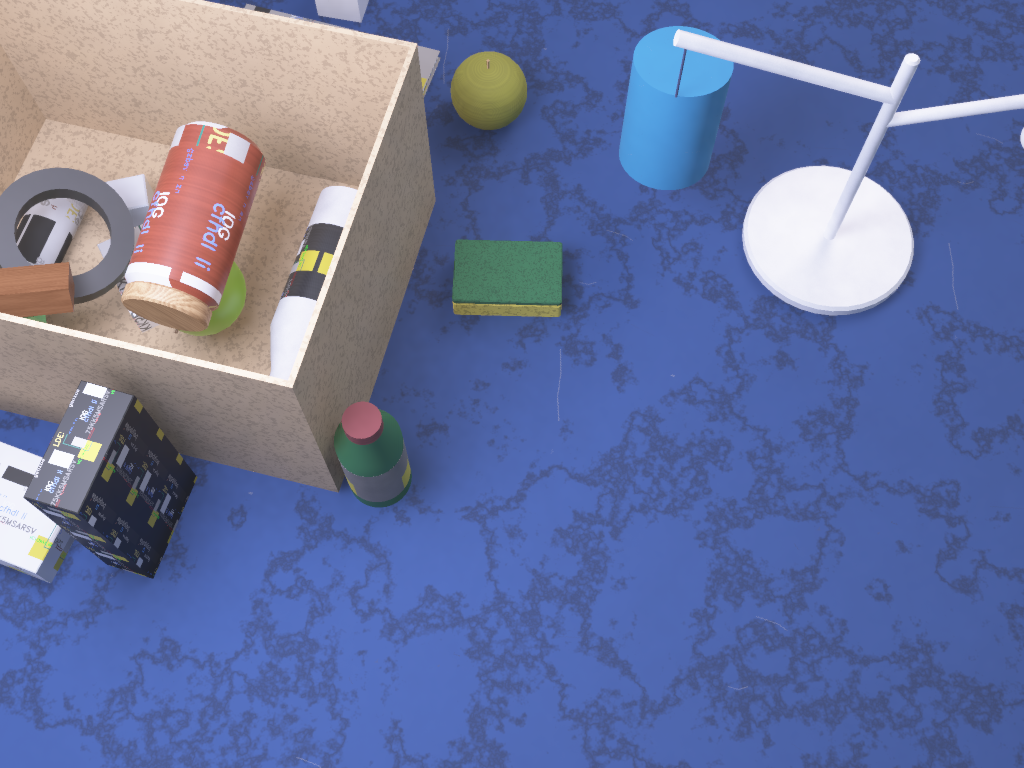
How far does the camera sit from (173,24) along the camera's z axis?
36.81 inches

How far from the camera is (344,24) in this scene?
117.4cm

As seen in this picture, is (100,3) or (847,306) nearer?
(100,3)

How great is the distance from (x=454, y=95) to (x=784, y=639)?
573 mm

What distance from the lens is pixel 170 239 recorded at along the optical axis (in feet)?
2.851

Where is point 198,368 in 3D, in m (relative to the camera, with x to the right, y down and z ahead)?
(-0.213, -0.011, 0.781)

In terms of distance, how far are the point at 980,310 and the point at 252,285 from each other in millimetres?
661

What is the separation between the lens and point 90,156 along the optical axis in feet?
3.629

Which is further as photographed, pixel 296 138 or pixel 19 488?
pixel 296 138

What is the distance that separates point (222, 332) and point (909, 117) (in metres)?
0.606

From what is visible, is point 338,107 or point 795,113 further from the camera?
point 795,113

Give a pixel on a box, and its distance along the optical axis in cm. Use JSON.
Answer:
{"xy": [113, 480], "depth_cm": 81.8}

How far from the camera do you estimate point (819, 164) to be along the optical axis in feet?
3.617

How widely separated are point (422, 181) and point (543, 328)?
0.554ft

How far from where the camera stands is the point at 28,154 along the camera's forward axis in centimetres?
110.7

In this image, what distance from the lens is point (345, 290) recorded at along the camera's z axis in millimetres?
845

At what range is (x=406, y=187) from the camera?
960 mm

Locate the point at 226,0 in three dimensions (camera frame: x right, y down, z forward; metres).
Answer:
(-0.296, -0.397, 1.188)
